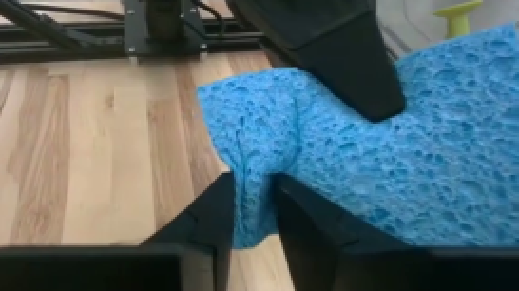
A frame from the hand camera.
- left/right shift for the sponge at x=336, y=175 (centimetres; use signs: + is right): +3.0
